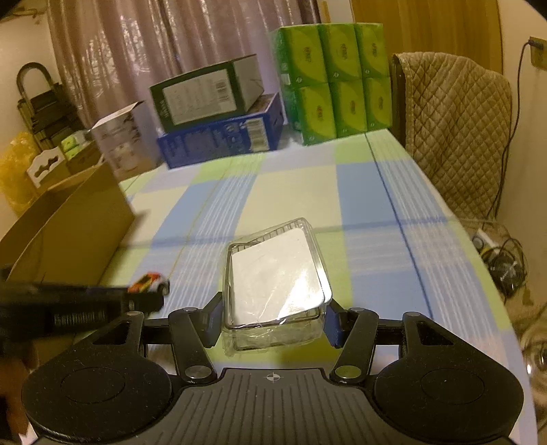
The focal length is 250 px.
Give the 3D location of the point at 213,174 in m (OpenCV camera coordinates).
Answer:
(-0.125, -0.130, 0.511)

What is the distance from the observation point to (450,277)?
22.4 cm

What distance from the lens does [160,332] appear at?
0.085 m

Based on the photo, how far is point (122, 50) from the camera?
112.0cm

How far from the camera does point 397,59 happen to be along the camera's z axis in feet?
1.529

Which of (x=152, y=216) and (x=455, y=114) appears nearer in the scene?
(x=152, y=216)

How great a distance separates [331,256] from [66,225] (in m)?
0.357

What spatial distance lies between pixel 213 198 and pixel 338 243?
0.242m

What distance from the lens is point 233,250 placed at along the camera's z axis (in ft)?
0.514

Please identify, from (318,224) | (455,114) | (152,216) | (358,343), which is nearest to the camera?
(358,343)

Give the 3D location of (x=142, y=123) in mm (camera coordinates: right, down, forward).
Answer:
(-341, -294, 554)

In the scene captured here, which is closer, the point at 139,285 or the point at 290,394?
the point at 290,394

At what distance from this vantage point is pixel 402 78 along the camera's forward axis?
48.3 centimetres

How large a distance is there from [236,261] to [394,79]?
631 mm

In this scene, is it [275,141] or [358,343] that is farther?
[275,141]

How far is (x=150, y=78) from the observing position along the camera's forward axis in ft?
4.180

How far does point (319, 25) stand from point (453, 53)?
0.430 meters

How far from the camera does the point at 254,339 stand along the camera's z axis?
0.118 meters

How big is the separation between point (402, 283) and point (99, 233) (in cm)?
42.8

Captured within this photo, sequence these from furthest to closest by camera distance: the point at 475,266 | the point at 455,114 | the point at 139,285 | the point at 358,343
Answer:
1. the point at 455,114
2. the point at 475,266
3. the point at 139,285
4. the point at 358,343

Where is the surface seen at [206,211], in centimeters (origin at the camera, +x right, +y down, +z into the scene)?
(-11.0, -4.1, 41.0)

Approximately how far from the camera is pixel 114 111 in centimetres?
141.6

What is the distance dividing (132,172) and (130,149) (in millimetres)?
68
